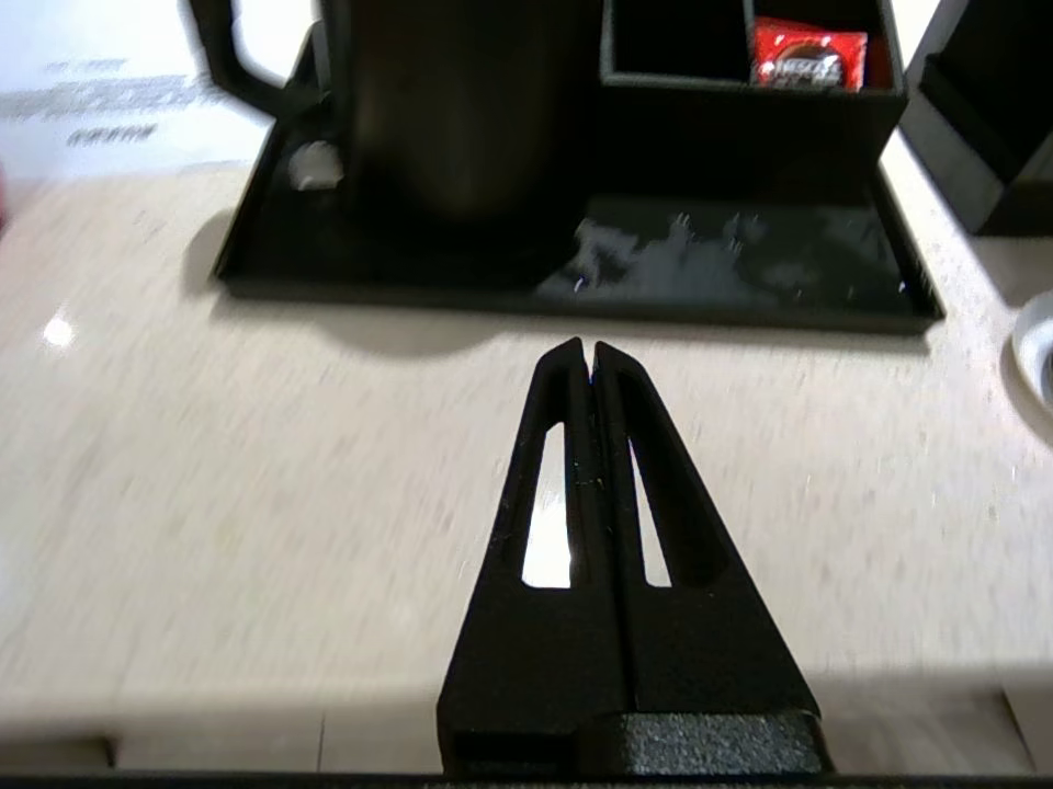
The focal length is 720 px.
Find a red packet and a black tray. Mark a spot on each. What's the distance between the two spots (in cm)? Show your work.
Red packet: pixel (812, 58), depth ~ 41.0 cm
Black tray: pixel (802, 261), depth ~ 38.1 cm
Difference in the image plane ~ 12.5 cm
Depth difference = 41.0 - 38.1 = 2.9 cm
Total distance = sqrt(difference in the image plane**2 + depth difference**2) = sqrt(12.5**2 + 2.9**2) = 12.8 cm
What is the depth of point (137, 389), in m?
0.326
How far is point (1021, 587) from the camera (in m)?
0.291
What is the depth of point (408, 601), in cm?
28.1
